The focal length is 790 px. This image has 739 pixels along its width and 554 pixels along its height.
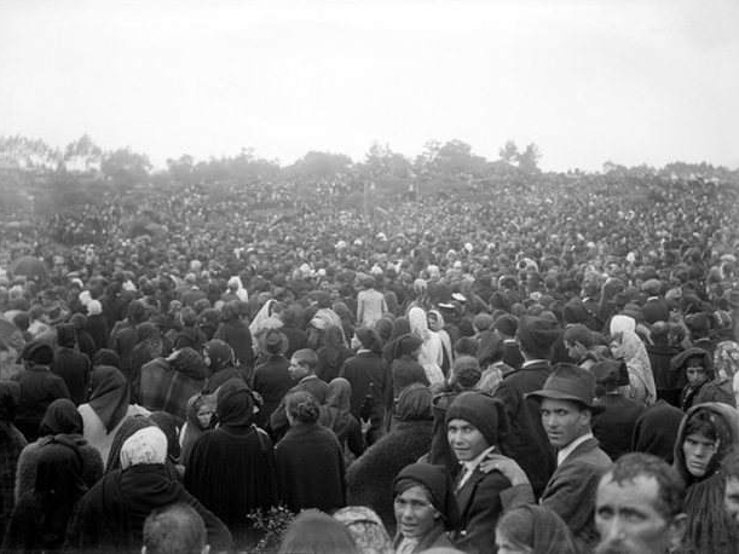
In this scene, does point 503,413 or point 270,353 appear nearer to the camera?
point 503,413

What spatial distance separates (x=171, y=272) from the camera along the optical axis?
513 inches

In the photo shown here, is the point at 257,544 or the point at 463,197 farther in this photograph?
the point at 463,197

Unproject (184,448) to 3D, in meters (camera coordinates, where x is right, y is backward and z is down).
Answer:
(-1.21, -5.16, 1.12)

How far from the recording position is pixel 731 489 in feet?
9.87

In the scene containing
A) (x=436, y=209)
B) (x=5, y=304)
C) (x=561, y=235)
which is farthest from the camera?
(x=436, y=209)

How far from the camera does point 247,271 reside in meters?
12.8

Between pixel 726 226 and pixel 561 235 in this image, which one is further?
pixel 561 235

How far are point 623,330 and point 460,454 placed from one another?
291 cm

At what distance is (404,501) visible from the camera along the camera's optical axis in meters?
3.30

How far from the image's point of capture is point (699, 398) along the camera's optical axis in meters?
5.04

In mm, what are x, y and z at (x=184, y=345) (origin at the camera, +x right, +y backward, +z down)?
(-1709, -7297, 631)

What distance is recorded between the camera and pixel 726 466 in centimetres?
314

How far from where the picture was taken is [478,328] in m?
7.52

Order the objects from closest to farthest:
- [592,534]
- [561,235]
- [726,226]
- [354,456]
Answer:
[592,534] → [354,456] → [726,226] → [561,235]

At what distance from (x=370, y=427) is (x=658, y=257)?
9.22 m

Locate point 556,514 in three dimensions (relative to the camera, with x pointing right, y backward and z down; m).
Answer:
(0.68, -2.87, 0.86)

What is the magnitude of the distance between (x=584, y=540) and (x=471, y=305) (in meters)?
6.49

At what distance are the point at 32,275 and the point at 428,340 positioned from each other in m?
8.06

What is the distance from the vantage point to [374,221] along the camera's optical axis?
103 ft

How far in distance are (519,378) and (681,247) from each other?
11550 mm

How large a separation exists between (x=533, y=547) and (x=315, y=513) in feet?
2.43

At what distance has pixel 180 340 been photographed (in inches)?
288
